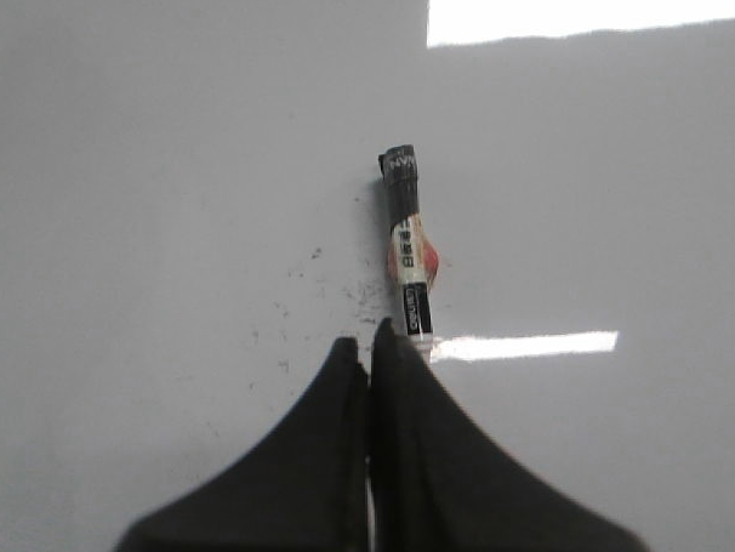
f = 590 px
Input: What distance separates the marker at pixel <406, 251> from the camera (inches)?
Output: 13.0
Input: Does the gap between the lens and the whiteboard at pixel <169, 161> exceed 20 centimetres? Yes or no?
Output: Yes.
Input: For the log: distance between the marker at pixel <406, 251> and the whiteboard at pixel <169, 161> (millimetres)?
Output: 162
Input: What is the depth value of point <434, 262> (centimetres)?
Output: 34.8
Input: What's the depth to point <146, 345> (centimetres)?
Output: 35.0
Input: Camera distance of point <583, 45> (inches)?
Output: 15.0
